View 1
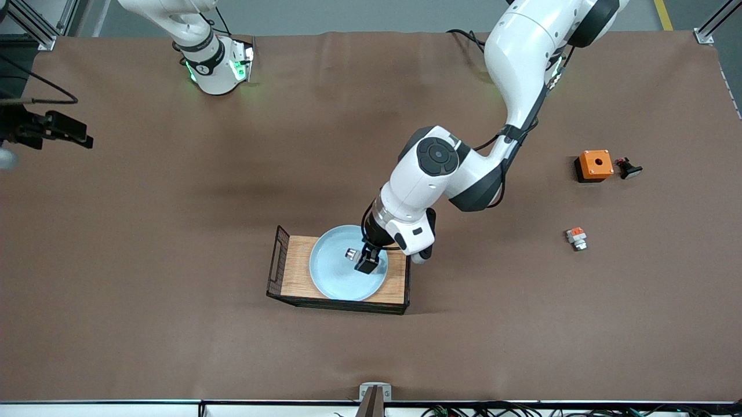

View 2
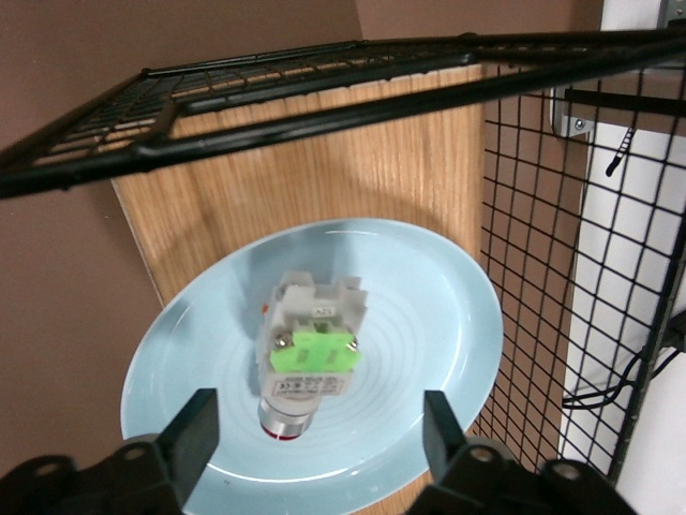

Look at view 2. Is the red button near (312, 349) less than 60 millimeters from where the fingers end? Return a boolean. True
